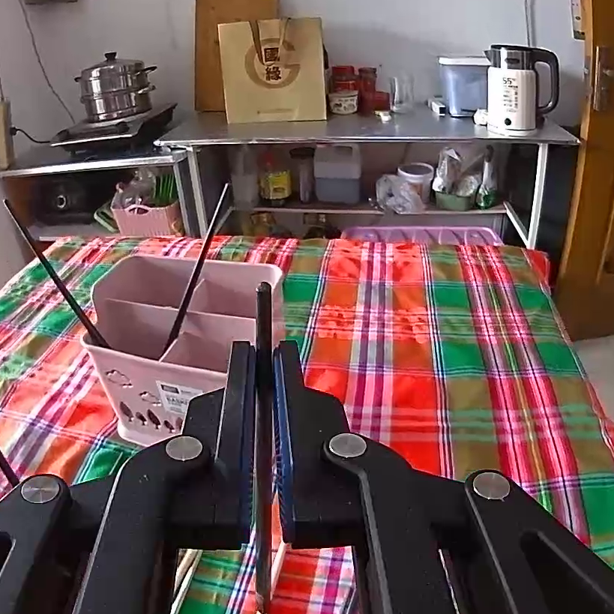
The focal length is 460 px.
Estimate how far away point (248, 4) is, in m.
1.458
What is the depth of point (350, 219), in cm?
162.1
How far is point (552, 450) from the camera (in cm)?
29.5
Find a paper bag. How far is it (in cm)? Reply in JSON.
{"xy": [271, 63], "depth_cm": 130.9}
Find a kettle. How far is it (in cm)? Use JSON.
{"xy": [513, 87], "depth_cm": 101.2}
